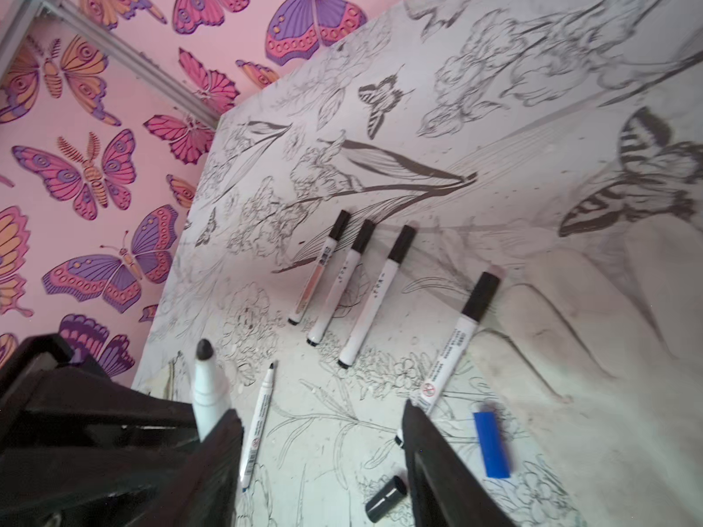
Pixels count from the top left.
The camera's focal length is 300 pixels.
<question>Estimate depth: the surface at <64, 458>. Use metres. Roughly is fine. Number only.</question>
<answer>0.10</answer>
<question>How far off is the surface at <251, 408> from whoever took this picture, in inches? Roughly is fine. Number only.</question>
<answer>14</answer>
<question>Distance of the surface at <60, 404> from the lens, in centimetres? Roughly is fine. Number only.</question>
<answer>11</answer>
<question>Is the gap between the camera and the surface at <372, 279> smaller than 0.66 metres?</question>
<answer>Yes.</answer>
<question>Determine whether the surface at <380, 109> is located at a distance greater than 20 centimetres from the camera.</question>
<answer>Yes.</answer>
